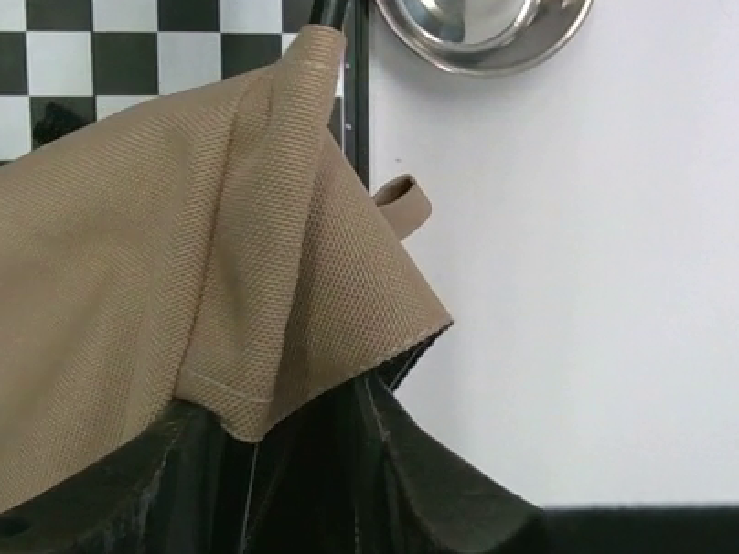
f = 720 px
**Question:** Quick one: depth of the spot at pixel (11, 234)?
**Answer:** 17.2 cm

**Question:** What depth does the camera see the spot at pixel (383, 108) at?
**Answer:** 44.8 cm

**Question:** What depth would a depth sensor at the camera report for the spot at pixel (498, 425)?
**Answer:** 48.0 cm

**Question:** how far behind the spot at pixel (246, 103), depth-wise, is the spot at pixel (214, 52)?
**Answer:** 26.1 cm

**Question:** Tell me the distance from the camera to the spot at pixel (390, 75).
**Answer:** 44.7 cm

**Question:** Estimate the distance between the camera and the spot at pixel (96, 315).
**Answer:** 16.5 cm

